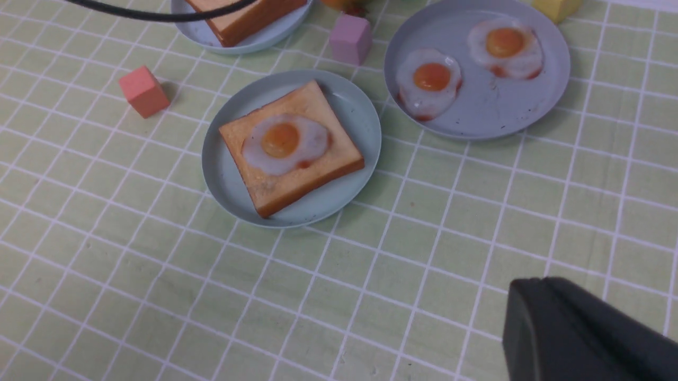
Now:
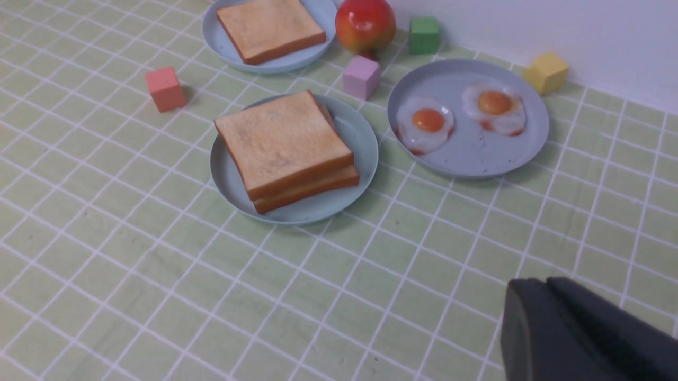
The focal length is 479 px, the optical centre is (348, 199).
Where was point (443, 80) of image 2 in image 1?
[443, 25]
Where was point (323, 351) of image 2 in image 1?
[353, 360]
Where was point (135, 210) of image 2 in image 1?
[136, 234]
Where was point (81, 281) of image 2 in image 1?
[96, 321]
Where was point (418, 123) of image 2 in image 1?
[421, 82]
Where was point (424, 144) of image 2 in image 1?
[430, 107]
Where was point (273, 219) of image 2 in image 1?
[279, 224]
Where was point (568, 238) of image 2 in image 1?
[606, 193]
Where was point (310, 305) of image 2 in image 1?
[331, 311]
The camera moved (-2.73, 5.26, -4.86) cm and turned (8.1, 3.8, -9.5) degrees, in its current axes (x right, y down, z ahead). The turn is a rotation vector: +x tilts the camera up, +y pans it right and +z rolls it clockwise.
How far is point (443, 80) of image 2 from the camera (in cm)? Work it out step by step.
In image 1: (443, 25)
Lens distortion: small
Corrected for the turn = (443, 25) rotated by (-8.1, -3.8, 9.5) degrees = (428, 114)
Shift in y = 114 - 80 = 34 px
Pixels from centre = 114 - 199 = -85 px
Depth = (focal length * move down - pixels from centre * move ahead) / shift = (479 * 5.26 - (-85) * (-4.86)) / 34 = (2519.54 - 413.1) / 34 = 2106.44 / 34 = 62.0 cm
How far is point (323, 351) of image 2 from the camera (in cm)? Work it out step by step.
In image 1: (353, 360)
Lens distortion: small
Corrected for the turn = (353, 360) rotated by (-8.1, -3.8, 9.5) degrees = (286, 436)
Shift in y = 436 - 351 = 85 px
Pixels from centre = 436 - 199 = 237 px
Depth = (focal length * move down - pixels from centre * move ahead) / shift = (479 * 5.26 - 237 * (-4.86)) / 85 = (2519.54 - (-1151.82)) / 85 = 3671.36 / 85 = 43.2 cm
